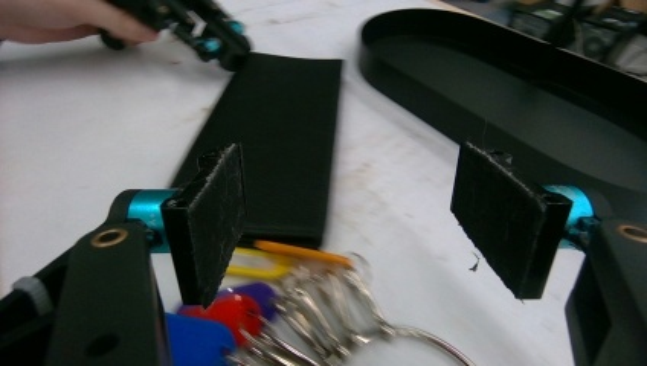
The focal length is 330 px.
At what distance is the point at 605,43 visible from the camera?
1.291 metres

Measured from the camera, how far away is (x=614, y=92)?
0.914 feet

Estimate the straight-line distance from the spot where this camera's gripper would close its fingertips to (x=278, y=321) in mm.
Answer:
71

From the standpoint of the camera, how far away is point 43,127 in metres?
0.246

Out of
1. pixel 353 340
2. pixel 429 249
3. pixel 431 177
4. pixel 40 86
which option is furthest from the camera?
pixel 40 86

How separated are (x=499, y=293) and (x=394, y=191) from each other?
0.267ft

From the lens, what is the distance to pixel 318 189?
0.656 feet

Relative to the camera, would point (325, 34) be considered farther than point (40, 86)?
Yes

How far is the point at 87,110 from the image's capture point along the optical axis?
0.263 m

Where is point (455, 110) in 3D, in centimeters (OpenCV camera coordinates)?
(9.4, -5.2, 23.5)

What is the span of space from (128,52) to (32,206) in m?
0.203

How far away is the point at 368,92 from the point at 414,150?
82mm

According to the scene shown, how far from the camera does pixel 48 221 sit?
0.615 ft

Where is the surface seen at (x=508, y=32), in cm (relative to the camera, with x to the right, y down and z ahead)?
(18.5, -15.0, 32.7)

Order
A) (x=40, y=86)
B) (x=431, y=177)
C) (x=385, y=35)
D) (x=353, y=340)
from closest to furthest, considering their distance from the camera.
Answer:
1. (x=353, y=340)
2. (x=431, y=177)
3. (x=40, y=86)
4. (x=385, y=35)

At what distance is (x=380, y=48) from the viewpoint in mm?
348

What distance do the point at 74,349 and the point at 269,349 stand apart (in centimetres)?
10.1

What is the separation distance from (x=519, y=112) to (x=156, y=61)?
33.8 cm

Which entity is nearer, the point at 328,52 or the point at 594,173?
the point at 594,173

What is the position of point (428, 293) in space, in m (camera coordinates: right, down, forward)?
(0.053, 0.055, 0.165)

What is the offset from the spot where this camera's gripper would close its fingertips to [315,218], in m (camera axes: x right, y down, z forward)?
(-0.013, 0.011, 0.071)

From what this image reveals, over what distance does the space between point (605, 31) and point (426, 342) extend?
5.546ft

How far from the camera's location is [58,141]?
0.773ft

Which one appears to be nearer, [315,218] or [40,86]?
[315,218]

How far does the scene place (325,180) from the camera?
0.206 metres

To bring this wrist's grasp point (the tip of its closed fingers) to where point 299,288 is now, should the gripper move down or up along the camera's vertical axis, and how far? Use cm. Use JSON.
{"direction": "down", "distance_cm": 4.2}

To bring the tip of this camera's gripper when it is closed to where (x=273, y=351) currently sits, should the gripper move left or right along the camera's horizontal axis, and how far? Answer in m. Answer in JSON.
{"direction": "left", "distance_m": 0.029}
